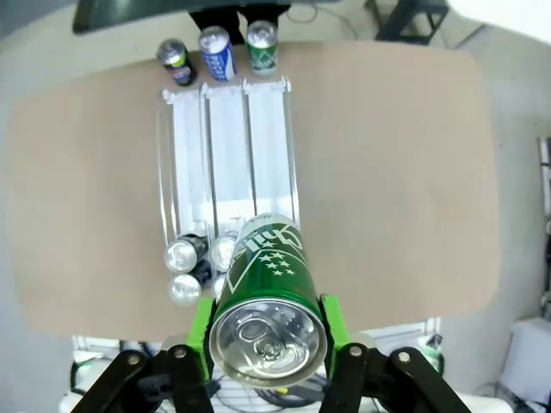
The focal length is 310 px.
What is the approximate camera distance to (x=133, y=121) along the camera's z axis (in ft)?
1.88

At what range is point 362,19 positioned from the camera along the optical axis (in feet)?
4.73

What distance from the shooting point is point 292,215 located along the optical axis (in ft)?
1.90

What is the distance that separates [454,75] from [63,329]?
1091mm

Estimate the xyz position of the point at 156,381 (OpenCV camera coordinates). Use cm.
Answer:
(-4.0, 5.6, 8.9)

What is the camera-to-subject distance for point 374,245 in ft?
1.94

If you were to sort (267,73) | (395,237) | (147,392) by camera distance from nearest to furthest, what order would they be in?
(147,392) → (267,73) → (395,237)

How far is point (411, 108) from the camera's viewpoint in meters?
0.58

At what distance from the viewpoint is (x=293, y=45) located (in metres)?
0.57

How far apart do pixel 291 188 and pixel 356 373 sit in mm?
500

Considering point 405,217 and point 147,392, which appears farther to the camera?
point 405,217

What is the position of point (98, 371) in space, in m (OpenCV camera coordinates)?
(-0.483, 0.424, 0.678)

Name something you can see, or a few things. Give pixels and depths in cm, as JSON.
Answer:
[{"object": "green can", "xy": [261, 268], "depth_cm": 13.9}]

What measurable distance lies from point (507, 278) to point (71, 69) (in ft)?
9.49

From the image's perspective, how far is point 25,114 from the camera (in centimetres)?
56.8

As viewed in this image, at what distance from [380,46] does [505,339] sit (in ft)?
6.51

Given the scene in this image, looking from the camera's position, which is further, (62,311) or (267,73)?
(62,311)

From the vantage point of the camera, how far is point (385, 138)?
581 mm
